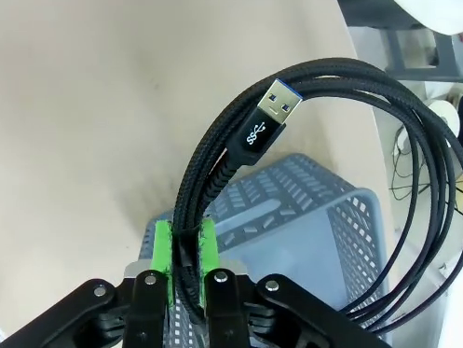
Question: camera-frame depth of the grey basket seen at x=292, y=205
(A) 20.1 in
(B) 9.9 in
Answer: (B)

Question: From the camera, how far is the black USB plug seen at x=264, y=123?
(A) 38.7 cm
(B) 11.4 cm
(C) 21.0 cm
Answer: (B)

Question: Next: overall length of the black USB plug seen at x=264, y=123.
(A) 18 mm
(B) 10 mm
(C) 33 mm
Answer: (C)

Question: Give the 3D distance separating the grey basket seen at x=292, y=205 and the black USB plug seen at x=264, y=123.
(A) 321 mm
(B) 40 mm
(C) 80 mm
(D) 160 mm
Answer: (D)

